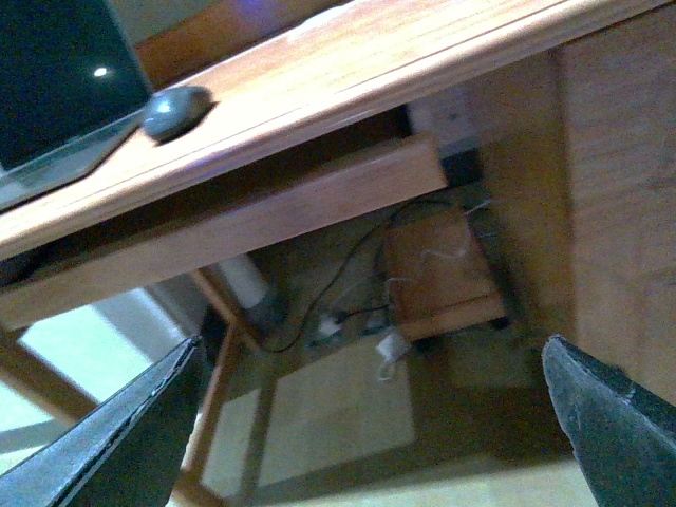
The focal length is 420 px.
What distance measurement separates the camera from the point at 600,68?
29.8 centimetres

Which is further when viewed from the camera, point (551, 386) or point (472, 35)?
point (472, 35)

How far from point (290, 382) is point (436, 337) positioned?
38.6 centimetres

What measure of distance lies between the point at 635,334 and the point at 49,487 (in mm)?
581

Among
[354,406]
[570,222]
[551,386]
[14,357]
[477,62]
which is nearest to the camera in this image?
[551,386]

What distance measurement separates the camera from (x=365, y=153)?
34.6 cm

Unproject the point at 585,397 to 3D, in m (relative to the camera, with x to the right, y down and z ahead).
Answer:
(0.051, 0.028, 0.085)

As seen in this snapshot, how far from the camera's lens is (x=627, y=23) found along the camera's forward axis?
0.277 meters

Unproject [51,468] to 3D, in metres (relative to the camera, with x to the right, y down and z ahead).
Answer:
(-0.042, 0.031, 0.061)

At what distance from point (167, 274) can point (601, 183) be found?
1.340 feet

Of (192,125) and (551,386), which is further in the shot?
(192,125)

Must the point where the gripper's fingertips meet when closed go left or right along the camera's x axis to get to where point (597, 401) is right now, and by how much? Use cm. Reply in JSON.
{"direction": "right", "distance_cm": 4.3}

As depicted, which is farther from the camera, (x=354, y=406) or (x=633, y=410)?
(x=354, y=406)

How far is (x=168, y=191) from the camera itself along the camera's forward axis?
1.139 ft

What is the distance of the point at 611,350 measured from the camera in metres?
0.507

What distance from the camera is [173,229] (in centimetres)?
37.9

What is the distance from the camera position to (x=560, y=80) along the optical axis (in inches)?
12.35

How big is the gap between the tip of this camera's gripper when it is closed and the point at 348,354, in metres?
0.990

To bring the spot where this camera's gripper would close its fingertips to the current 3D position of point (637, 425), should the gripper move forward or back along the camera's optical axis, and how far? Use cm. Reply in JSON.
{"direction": "back", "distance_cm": 2.8}

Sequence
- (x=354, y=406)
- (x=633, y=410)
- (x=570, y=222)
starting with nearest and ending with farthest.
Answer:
(x=633, y=410)
(x=570, y=222)
(x=354, y=406)

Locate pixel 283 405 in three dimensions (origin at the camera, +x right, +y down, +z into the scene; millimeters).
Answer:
(-135, 363, 1039)

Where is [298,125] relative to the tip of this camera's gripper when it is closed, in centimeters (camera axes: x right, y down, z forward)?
(-3.8, -12.5, 22.2)

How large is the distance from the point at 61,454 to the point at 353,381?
0.981 metres

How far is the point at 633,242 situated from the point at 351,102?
309mm

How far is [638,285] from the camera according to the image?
1.445 feet

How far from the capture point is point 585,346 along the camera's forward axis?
50.7cm

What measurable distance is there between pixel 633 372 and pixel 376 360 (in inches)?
22.63
